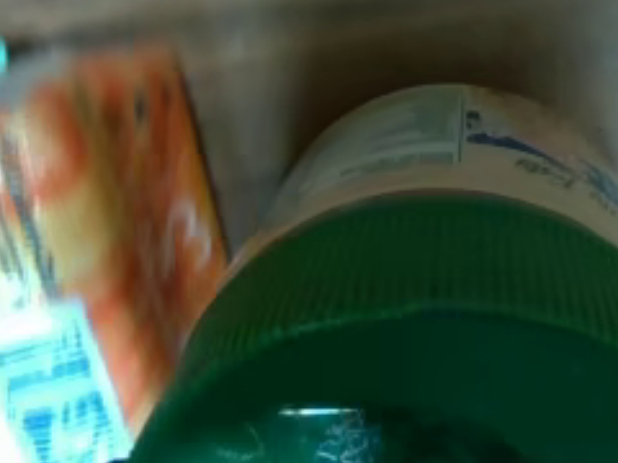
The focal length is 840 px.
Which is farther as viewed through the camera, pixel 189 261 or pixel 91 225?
pixel 189 261

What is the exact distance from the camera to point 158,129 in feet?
0.472

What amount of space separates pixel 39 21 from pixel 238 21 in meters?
0.035

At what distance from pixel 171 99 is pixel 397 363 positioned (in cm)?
9.4

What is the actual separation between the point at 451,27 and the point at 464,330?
0.297ft

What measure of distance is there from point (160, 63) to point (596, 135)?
0.078 m

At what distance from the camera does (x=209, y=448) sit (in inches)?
2.83

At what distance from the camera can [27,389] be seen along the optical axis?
0.392 ft

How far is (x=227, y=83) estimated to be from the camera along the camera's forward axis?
6.10 inches

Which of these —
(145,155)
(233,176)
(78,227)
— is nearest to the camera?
(78,227)

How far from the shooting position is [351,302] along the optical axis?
69mm

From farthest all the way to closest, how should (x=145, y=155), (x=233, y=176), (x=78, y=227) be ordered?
(x=233, y=176) → (x=145, y=155) → (x=78, y=227)

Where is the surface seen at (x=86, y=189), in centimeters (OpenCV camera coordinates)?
(-2.8, -0.6, 11.5)

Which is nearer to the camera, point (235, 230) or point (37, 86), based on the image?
point (37, 86)

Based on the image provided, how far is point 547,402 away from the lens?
66 millimetres

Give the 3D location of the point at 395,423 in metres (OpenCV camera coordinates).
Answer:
(0.007, 0.016, 0.068)

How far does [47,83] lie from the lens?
11.6cm

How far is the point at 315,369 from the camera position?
2.69 inches

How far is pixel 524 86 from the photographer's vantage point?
14.5cm

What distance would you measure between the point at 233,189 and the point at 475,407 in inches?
3.99

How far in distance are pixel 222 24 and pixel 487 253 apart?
9.2 centimetres

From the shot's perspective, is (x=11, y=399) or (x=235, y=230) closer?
(x=11, y=399)

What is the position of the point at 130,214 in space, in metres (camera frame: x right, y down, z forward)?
(-0.026, -0.003, 0.130)
